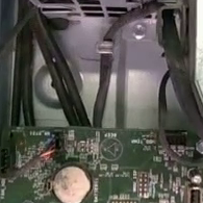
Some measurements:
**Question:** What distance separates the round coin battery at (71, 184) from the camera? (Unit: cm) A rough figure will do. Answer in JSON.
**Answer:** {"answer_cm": 22}

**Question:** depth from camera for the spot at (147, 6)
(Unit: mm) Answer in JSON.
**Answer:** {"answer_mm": 200}

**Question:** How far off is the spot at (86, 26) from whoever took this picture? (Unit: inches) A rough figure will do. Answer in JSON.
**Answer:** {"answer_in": 10}

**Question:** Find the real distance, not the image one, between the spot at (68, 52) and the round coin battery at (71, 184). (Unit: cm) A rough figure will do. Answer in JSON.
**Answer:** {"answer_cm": 8}

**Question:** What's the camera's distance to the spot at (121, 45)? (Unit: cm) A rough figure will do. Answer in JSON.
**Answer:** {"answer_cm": 24}

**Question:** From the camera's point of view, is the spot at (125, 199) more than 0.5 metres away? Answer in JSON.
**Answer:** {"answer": false}

